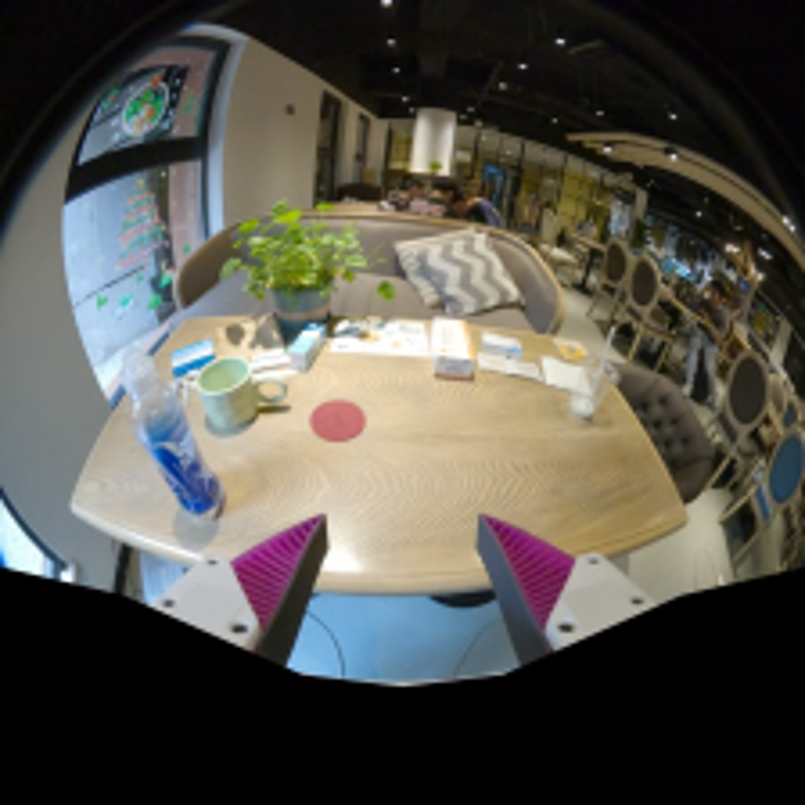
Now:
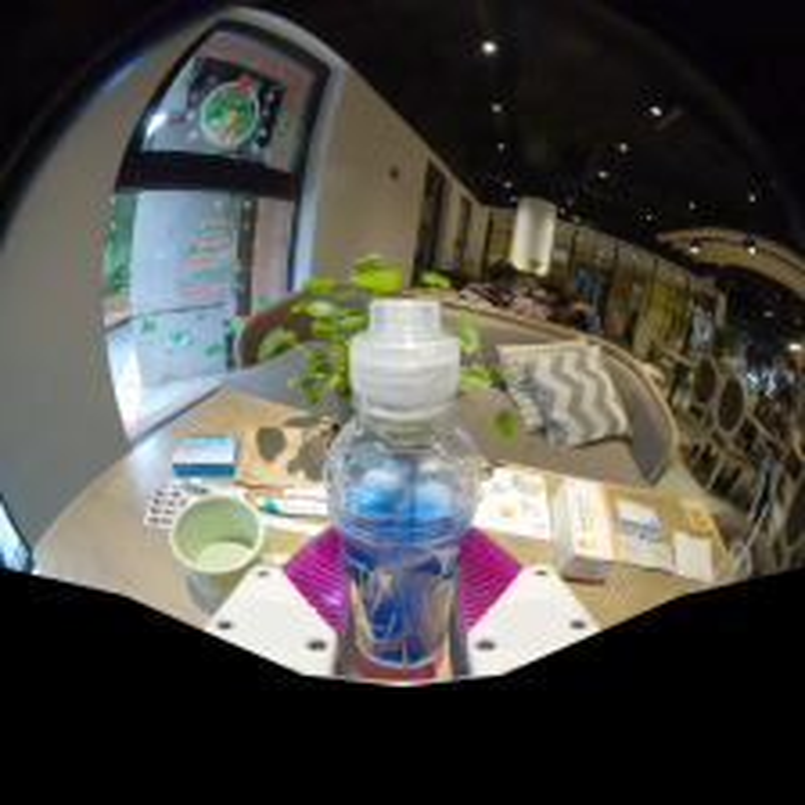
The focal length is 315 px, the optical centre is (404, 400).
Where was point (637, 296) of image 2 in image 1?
[549, 189]
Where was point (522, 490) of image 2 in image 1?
[408, 332]
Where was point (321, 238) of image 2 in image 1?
[229, 183]
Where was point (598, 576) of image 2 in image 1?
[464, 374]
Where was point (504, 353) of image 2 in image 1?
[400, 248]
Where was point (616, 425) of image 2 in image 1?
[507, 295]
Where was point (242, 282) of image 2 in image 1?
[167, 239]
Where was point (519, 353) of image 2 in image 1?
[412, 246]
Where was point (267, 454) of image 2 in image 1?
[235, 341]
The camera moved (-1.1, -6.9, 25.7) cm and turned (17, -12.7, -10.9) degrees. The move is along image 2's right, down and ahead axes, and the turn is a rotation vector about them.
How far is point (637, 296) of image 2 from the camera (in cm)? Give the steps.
Same point in image 1: (549, 189)
Lens distortion: too large to triangulate
Estimated depth: about 436.7 cm
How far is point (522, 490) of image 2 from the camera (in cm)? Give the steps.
Same point in image 1: (408, 332)
Lens distortion: too large to triangulate
Estimated depth: about 46.7 cm
